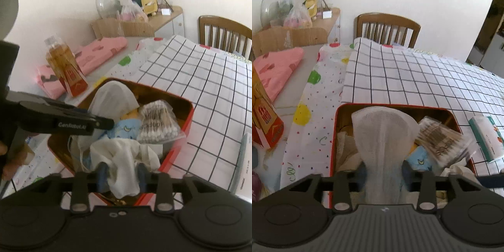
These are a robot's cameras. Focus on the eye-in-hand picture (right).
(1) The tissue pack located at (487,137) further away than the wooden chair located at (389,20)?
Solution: No
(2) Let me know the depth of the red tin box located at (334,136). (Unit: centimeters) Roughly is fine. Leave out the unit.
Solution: 16
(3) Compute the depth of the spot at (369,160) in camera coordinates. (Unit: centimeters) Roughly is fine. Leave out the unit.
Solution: 14
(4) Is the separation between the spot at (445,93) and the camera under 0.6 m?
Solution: Yes
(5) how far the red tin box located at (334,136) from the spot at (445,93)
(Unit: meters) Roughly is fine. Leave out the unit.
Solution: 0.32
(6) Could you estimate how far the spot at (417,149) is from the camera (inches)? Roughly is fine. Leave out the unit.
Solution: 7
